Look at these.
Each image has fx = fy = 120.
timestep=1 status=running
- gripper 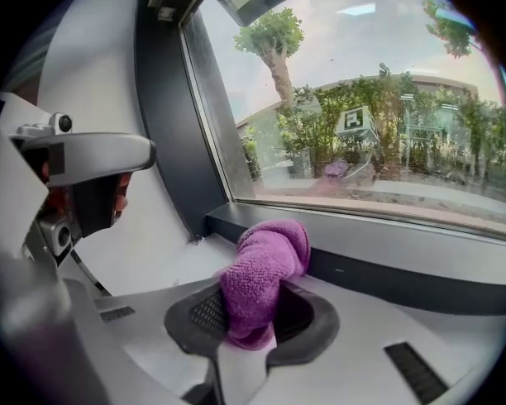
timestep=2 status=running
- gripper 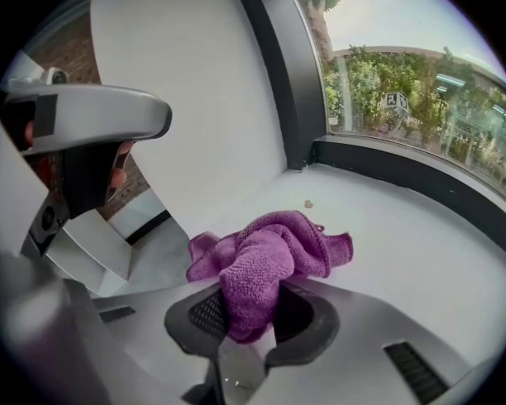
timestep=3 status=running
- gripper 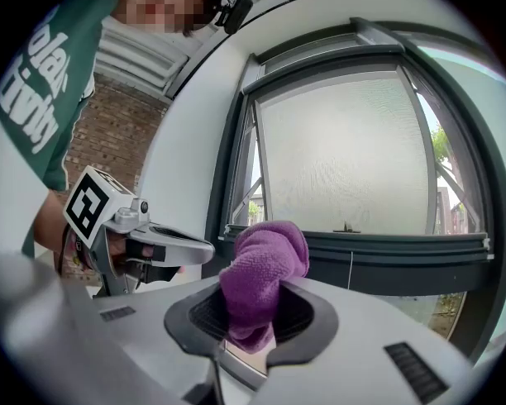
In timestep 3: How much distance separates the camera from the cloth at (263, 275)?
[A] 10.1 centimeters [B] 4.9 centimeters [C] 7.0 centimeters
C
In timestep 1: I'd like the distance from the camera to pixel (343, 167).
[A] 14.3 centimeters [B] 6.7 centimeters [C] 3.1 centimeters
A
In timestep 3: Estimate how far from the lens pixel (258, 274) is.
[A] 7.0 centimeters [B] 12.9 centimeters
A
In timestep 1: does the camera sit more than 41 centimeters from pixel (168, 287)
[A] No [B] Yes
A
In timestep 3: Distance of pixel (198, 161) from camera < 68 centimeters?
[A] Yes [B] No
A
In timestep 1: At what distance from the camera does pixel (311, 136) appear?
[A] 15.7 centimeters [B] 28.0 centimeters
A
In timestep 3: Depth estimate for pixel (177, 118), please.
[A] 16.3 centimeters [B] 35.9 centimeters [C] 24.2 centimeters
B
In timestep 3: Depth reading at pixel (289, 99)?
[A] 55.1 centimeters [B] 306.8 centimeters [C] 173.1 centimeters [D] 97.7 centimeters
A
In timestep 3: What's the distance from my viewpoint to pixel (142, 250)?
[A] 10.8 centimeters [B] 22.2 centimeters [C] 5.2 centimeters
A
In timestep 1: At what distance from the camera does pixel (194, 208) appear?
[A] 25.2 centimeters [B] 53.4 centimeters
A
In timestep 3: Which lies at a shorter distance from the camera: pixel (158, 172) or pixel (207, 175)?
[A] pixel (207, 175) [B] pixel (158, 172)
B
